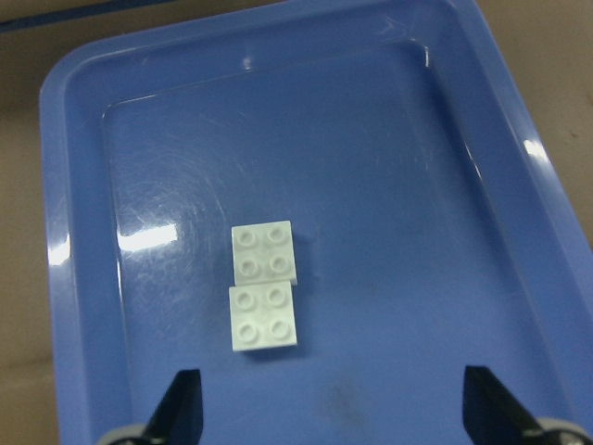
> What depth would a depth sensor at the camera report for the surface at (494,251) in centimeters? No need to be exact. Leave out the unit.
24
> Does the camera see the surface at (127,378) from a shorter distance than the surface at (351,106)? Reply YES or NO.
YES
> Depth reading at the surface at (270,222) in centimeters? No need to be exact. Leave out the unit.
26
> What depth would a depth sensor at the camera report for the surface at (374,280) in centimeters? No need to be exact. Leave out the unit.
24
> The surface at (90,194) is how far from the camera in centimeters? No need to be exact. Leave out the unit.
25
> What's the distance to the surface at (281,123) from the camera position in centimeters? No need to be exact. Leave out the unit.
28
